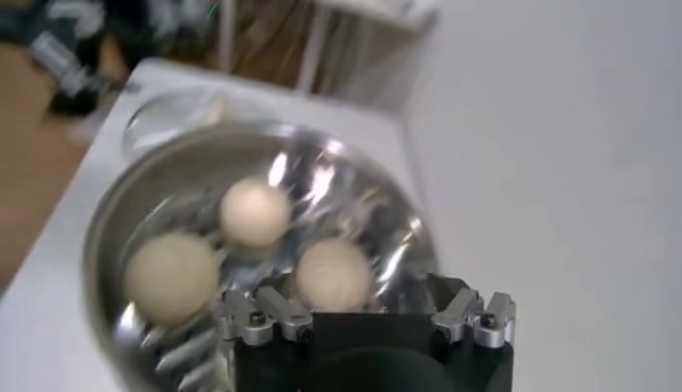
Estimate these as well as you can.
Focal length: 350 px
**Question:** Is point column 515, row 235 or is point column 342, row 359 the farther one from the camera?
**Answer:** point column 515, row 235

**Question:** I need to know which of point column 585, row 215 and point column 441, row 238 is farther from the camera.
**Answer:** point column 441, row 238

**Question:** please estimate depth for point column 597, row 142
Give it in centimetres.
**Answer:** about 39.0 centimetres

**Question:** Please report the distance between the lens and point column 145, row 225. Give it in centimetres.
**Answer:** about 33.2 centimetres

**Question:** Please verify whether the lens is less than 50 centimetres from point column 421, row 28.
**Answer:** no

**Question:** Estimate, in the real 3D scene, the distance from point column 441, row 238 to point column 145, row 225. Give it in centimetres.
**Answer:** about 49.3 centimetres

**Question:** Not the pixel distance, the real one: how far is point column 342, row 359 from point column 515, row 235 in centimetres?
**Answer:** about 42.5 centimetres

